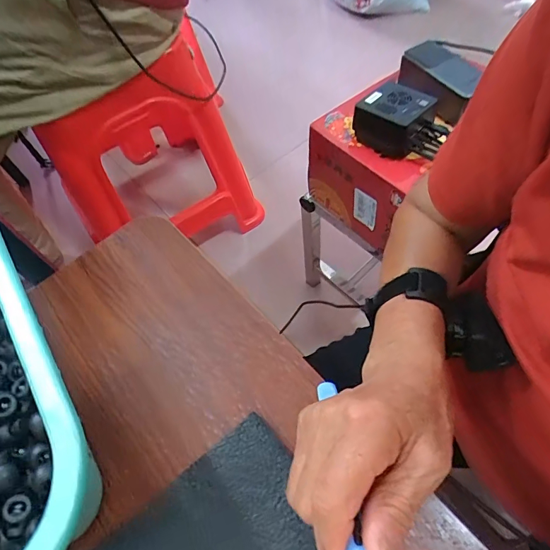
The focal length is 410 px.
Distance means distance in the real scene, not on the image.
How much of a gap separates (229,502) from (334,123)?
0.473 metres

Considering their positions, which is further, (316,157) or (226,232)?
(226,232)

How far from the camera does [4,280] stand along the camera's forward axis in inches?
10.69

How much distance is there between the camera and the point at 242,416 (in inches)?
12.58

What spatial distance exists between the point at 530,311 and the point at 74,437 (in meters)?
0.276

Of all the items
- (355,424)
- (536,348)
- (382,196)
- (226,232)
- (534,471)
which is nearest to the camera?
(355,424)

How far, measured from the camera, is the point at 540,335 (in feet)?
0.858

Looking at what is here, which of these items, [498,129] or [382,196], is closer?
[498,129]

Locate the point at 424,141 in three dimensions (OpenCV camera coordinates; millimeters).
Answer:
(194, -173, 536)

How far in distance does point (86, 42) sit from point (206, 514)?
0.600 m

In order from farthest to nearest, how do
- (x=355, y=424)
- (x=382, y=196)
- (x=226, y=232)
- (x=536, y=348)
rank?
1. (x=226, y=232)
2. (x=382, y=196)
3. (x=536, y=348)
4. (x=355, y=424)

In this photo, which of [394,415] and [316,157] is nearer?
[394,415]

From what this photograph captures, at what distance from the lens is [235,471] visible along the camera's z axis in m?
0.284

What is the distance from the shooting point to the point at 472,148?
0.284 metres

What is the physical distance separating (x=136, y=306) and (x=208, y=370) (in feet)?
0.301

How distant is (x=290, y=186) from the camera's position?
116.0cm

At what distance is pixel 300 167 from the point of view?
1.151m

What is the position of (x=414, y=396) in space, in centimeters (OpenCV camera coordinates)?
(7.4, 6.4, 22.0)

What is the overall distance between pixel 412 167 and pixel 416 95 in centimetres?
8.8

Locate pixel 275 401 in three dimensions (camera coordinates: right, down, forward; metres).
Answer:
(0.000, 0.098, 0.320)

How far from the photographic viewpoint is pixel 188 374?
1.130 ft

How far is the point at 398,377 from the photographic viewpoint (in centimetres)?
23.9

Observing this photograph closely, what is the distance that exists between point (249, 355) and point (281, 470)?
0.308 feet
